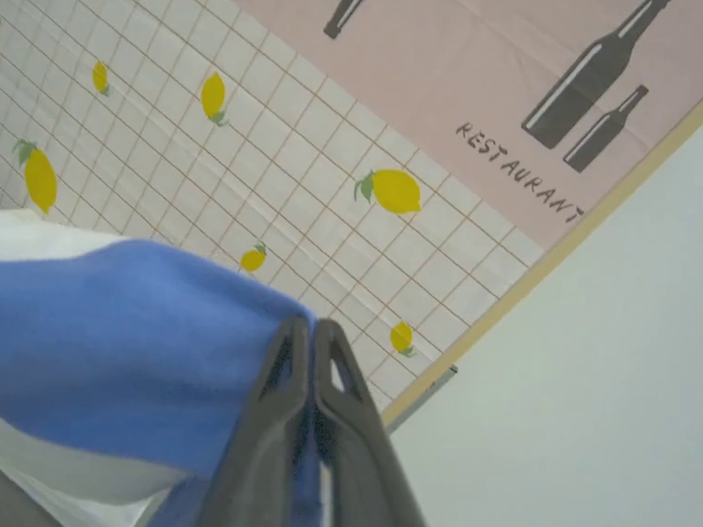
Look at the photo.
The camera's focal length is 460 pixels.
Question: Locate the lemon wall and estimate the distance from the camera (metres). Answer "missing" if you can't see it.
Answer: (255, 159), 0.613m

